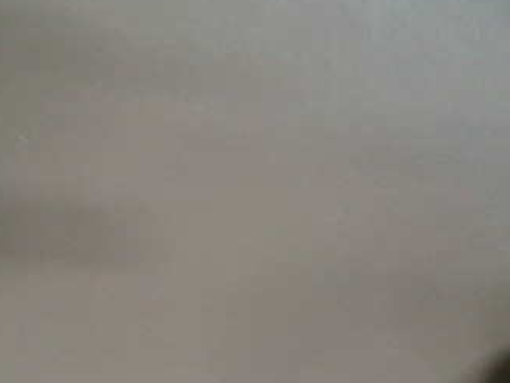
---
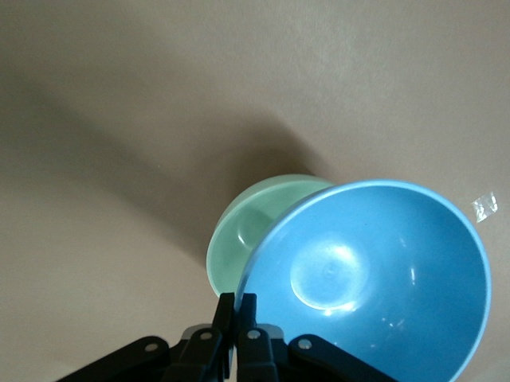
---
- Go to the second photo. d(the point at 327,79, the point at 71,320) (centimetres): 32
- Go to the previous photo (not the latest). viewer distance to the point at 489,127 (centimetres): 38
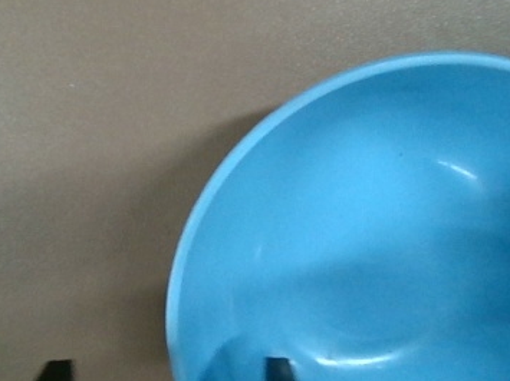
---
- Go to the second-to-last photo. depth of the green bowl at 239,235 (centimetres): 25
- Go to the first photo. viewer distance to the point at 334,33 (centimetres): 34
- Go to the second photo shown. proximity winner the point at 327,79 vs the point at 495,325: point at 327,79
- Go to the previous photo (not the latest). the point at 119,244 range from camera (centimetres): 27
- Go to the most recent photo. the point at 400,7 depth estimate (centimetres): 18
